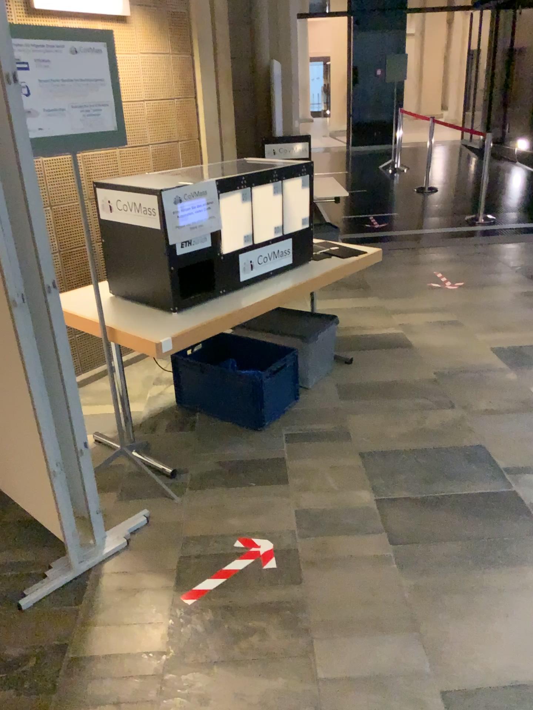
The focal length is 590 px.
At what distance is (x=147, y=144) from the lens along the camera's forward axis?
362 centimetres

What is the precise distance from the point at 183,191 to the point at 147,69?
1.53 meters

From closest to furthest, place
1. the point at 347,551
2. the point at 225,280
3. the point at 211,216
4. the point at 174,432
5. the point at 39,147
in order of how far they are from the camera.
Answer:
the point at 39,147
the point at 347,551
the point at 211,216
the point at 225,280
the point at 174,432

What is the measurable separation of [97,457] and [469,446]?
68.9 inches

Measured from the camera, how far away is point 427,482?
8.31 ft

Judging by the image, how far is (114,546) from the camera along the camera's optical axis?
2.22 m

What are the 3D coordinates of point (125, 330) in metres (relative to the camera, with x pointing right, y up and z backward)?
(-0.58, 0.07, -2.42)

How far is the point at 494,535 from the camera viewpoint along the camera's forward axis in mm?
2207

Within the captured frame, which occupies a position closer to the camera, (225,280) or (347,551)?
(347,551)

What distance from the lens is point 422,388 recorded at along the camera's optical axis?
3336 mm

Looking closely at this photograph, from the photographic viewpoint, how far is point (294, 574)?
2076 mm

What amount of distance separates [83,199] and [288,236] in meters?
1.15

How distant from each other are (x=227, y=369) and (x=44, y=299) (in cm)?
138

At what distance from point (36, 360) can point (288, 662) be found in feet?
3.98

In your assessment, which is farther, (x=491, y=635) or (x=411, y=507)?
(x=411, y=507)

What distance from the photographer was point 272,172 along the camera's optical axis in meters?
2.86

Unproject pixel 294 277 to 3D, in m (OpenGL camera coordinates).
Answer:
(0.14, 0.35, -2.94)

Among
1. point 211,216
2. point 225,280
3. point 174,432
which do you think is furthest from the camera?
point 174,432

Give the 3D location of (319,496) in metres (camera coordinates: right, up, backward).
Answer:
(0.23, -0.63, -2.48)

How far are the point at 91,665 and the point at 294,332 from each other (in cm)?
202

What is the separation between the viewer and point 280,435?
295 centimetres

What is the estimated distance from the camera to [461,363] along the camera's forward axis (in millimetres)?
3605

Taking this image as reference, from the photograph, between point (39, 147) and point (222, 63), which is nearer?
point (39, 147)
